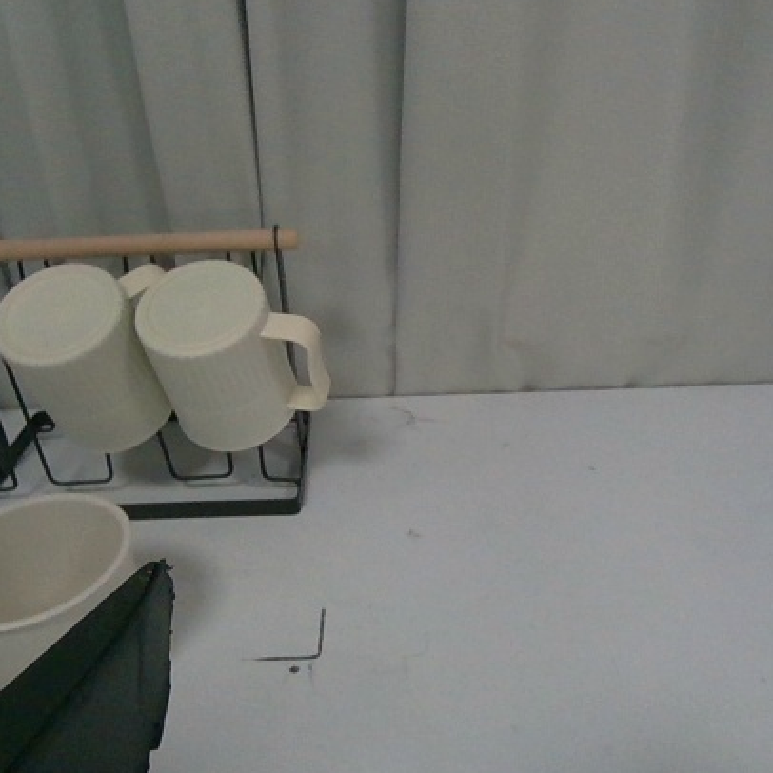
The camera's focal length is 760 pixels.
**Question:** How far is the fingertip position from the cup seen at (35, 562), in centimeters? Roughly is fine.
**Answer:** 37 cm in a straight line.

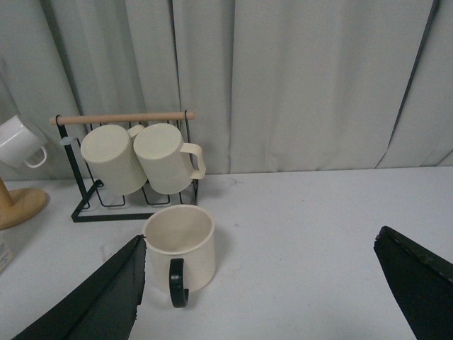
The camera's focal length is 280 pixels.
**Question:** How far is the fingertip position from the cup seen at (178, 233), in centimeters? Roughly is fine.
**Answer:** 35 cm in a straight line.

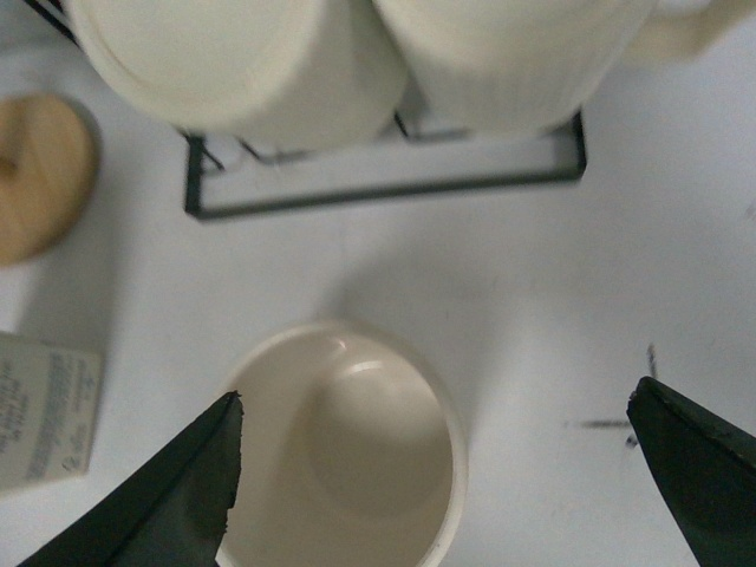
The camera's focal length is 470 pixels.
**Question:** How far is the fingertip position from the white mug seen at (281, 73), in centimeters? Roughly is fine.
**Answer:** 9 cm in a straight line.

